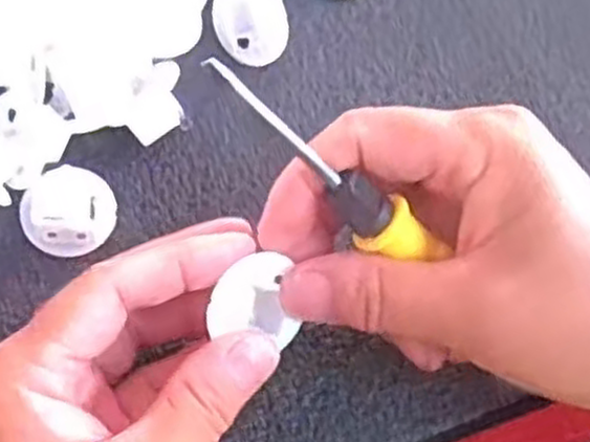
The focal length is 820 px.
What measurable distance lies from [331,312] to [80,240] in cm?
10.2

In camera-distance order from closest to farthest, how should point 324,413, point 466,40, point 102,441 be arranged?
point 102,441 < point 324,413 < point 466,40

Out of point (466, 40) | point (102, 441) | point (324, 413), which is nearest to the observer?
point (102, 441)

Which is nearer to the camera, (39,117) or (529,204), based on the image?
(529,204)

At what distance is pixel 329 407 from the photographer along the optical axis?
0.277 meters

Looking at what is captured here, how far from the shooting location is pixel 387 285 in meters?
0.228

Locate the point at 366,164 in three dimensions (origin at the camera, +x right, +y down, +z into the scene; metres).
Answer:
(0.019, -0.015, 0.230)

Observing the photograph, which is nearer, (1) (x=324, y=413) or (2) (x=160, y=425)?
(2) (x=160, y=425)

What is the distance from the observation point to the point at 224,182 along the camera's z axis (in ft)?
1.002

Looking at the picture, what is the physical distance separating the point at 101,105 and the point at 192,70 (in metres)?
0.037

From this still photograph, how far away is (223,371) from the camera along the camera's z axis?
0.225 m

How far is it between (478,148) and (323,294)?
58 mm

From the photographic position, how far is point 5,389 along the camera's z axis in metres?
0.205

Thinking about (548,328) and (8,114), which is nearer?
(548,328)

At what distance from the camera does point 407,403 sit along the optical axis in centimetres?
28.0

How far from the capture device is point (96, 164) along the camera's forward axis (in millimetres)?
296

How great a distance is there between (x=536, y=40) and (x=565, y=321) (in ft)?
0.525

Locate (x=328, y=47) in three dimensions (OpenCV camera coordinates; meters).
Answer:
(0.013, -0.069, 0.334)

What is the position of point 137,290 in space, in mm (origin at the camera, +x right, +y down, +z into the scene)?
(-43, 19, 222)

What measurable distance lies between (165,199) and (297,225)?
81 mm

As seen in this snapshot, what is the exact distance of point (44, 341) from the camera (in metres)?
0.210

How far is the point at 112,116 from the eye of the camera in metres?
0.295
